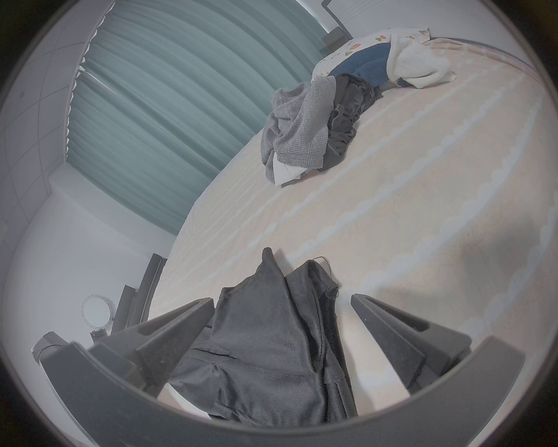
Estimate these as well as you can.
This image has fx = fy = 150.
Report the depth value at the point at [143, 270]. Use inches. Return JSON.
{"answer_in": 68.7}
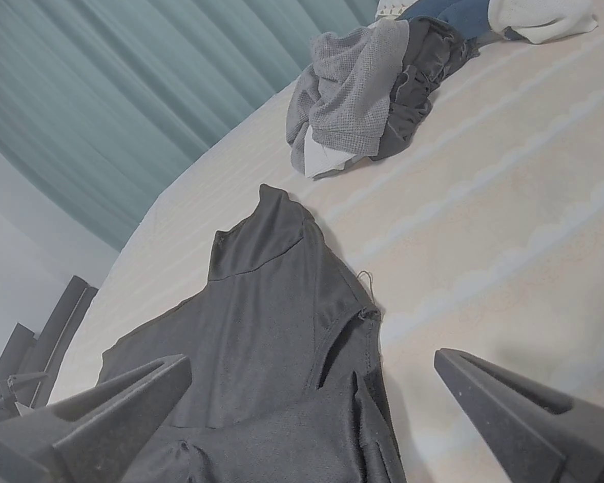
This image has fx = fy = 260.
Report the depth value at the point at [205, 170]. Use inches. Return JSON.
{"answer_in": 39.2}
